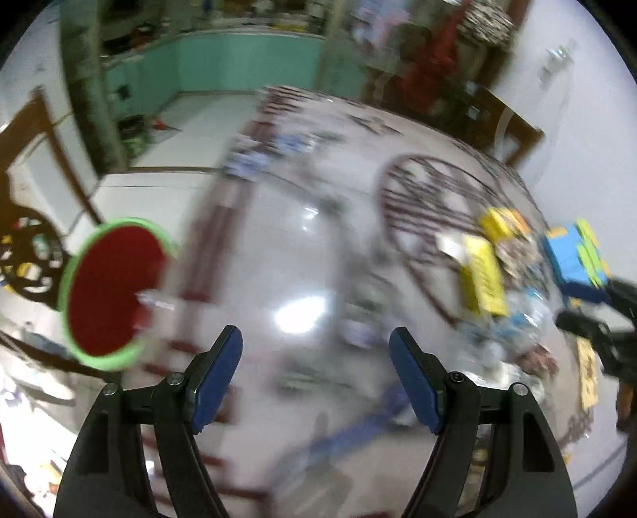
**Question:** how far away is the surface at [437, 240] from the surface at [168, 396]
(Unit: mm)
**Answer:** About 352 mm

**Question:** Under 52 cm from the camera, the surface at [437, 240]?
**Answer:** Yes

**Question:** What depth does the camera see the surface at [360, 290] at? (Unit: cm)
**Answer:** About 25.4 cm

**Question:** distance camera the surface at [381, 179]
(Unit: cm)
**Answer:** About 36.6 cm

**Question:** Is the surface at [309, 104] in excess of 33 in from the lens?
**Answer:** No

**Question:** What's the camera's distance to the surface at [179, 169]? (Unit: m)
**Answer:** About 1.309 m

